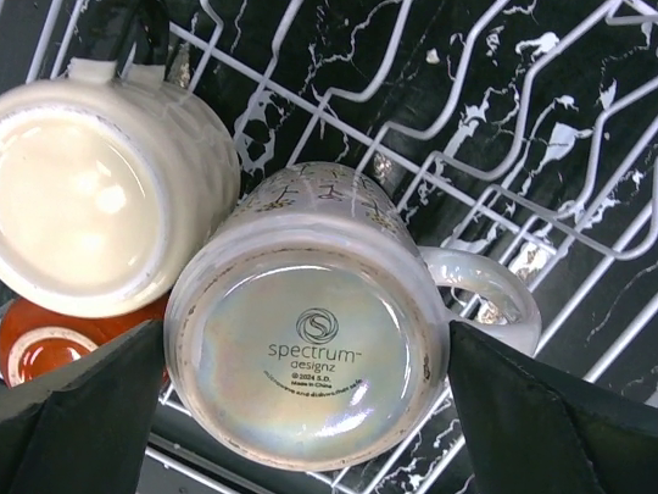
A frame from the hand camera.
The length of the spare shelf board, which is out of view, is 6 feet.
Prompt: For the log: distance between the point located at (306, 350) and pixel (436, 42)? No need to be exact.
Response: It comes to 18 cm.

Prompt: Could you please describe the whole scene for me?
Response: Upside-down mugs rest in a light-coloured wire rack above a black surface with white marble-like veins. Two dark gripper fingers reach in from the lower corners on either side of a pale mug with printed text on its base. A cream mug and a glossy reddish-brown piece sit to the left.

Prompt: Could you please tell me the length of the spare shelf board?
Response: 6 feet

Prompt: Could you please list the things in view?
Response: Mugs, a reddish-brown dish, a wire rack, gripper fingers, a black veined surface

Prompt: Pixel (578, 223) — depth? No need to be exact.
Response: Roughly 26 cm from the viewpoint.

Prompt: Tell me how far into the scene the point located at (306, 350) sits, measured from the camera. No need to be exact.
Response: 13 cm from the camera.

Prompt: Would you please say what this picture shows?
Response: It shows a gripper's dark fingers around an upside-down mug in a wire dish rack, with other dishware beside it.

